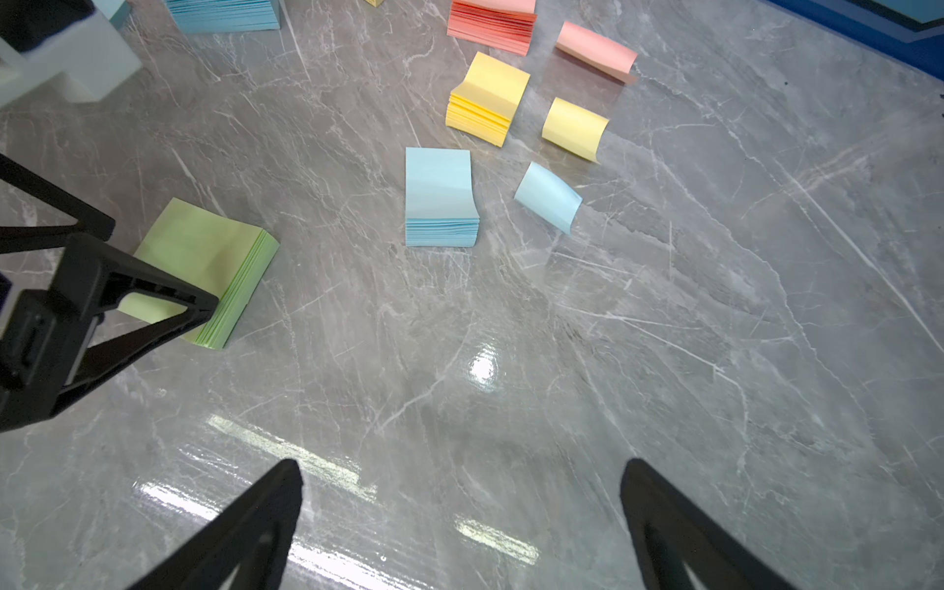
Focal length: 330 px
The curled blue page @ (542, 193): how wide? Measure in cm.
roughly 3.4 centimeters
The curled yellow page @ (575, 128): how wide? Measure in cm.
roughly 5.1 centimeters
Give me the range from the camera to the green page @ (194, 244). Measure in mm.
roughly 222 millimeters
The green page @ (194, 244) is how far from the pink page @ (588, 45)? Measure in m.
roughly 0.365 meters
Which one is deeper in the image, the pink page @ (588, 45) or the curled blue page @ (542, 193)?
the pink page
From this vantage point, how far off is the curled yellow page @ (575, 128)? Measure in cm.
roughly 29.4 centimeters
